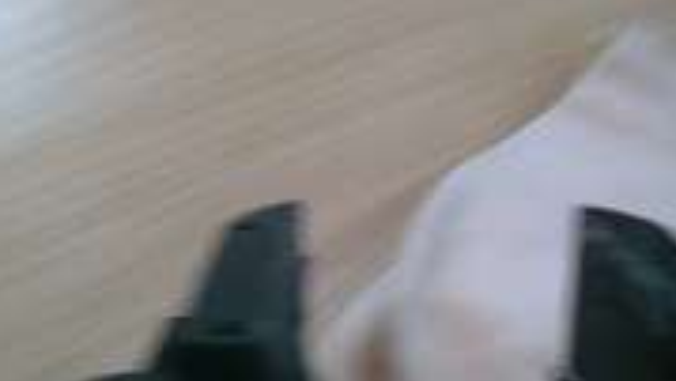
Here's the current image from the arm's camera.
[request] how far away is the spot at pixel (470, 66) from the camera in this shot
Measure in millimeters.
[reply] It's roughly 231 millimeters from the lens.
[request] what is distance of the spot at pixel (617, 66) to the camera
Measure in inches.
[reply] Maybe 9.0 inches.
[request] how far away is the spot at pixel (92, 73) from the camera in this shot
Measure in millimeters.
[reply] Roughly 203 millimeters from the viewpoint.
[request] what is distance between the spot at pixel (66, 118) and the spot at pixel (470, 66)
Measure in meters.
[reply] Approximately 0.108 meters.
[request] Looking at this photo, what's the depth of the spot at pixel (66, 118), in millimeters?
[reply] The camera is 191 millimeters from the spot at pixel (66, 118).
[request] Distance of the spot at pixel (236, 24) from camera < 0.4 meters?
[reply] Yes
